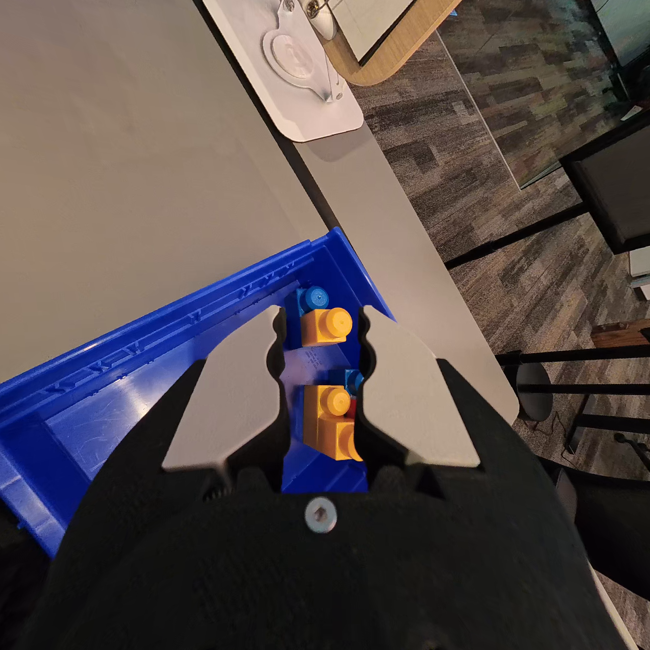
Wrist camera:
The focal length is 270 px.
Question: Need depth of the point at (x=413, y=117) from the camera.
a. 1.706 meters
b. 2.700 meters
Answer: a

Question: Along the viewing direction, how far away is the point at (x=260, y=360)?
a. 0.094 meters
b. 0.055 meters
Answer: a

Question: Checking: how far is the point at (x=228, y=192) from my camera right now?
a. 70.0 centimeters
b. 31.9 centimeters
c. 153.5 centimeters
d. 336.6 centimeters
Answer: b

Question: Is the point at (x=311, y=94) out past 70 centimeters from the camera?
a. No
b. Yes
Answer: a

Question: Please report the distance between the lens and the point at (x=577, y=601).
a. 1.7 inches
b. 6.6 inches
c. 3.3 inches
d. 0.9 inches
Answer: a

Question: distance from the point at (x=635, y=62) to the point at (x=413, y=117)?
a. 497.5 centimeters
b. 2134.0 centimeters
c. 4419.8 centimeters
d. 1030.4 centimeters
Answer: a

